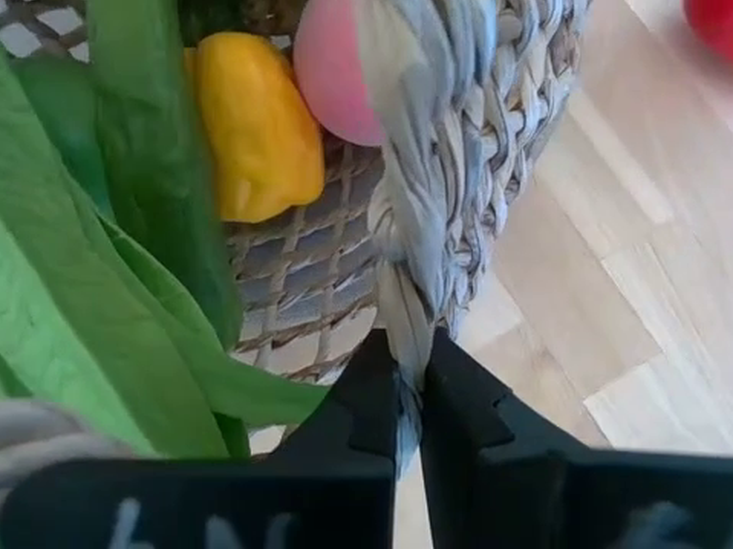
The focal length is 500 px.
**Question:** distance from the point at (400, 298) to the yellow pepper at pixel (259, 127)?
**Answer:** 4.4in

**Question:** Compute the depth of the yellow pepper at pixel (259, 127) in camera coordinates.
**Answer:** 7.0in

**Question:** If I'm looking through this camera, how far away is the point at (713, 20)?
**Answer:** 9.4in

**Question:** Is the distance from the camera to the point at (611, 269) smaller than the distance from the camera to the point at (436, 74)? (Y/N)
**Answer:** N

